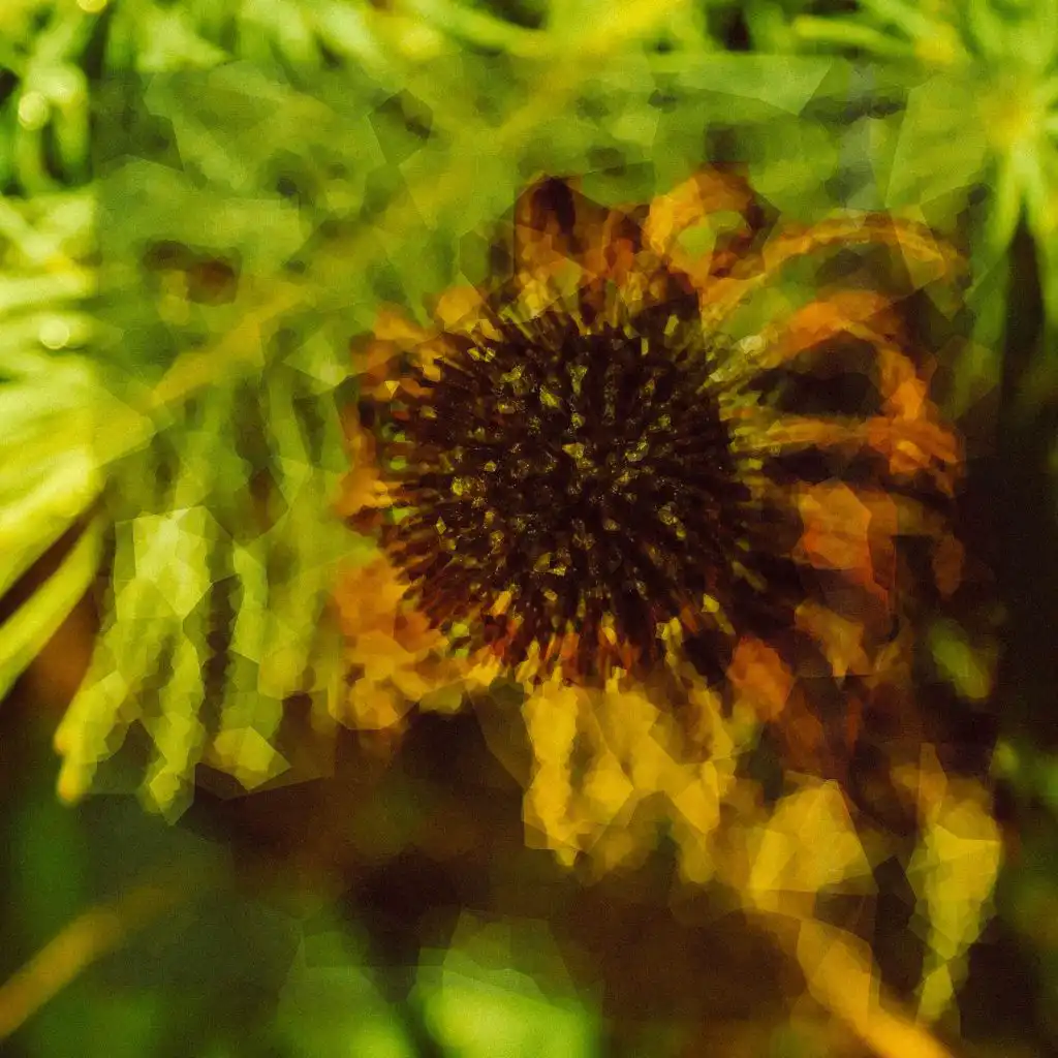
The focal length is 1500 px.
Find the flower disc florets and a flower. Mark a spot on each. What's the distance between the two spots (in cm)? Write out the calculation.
Flower disc florets: at (567, 489), depth ≈ 9.7 cm
Flower: at (655, 501), depth ≈ 9.7 cm
Offset in the image plane ≈ 0.6 cm
Depth offset = 9.7 − 9.7 = 0.0 cm
Total distance = √(offset in the image plane² + depth offset²) = √(0.6² + 0.0²) = 0.6 cm
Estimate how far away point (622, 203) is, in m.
0.10
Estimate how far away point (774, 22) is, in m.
0.10
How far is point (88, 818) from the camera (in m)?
0.10
